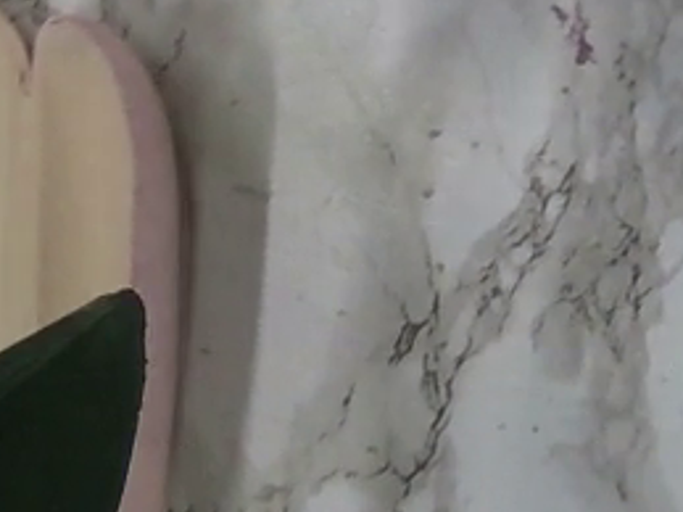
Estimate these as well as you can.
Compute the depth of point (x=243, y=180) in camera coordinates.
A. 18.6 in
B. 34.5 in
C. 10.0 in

C. 10.0 in

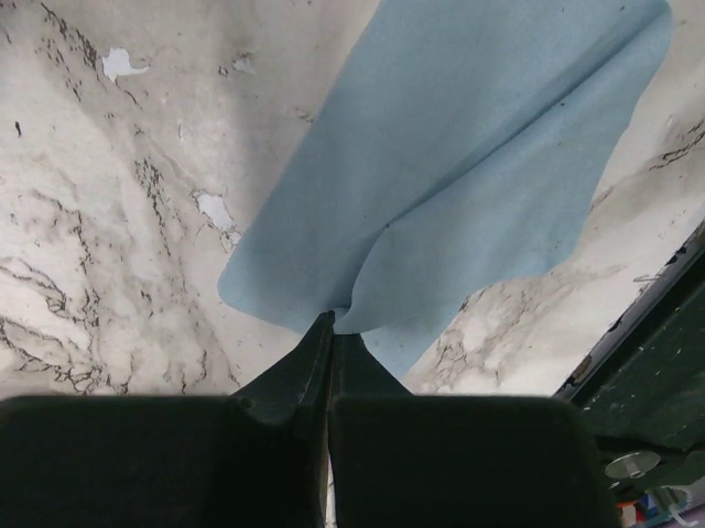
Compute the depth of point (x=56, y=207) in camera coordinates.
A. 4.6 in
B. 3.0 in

A. 4.6 in

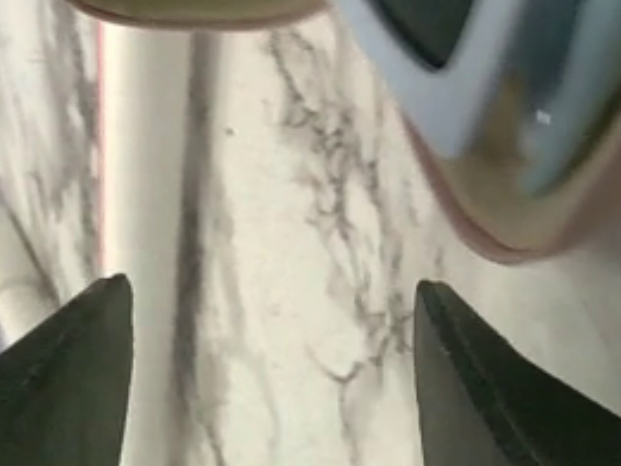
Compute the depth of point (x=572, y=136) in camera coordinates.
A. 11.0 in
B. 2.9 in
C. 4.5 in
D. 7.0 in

C. 4.5 in

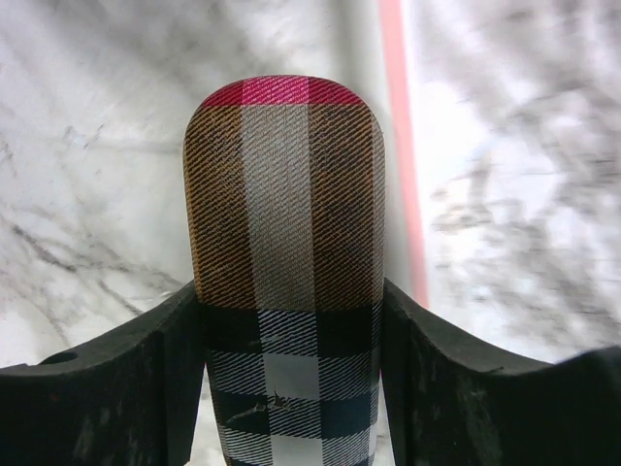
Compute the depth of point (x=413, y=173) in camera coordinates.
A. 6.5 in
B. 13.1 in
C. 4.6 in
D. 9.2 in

A. 6.5 in

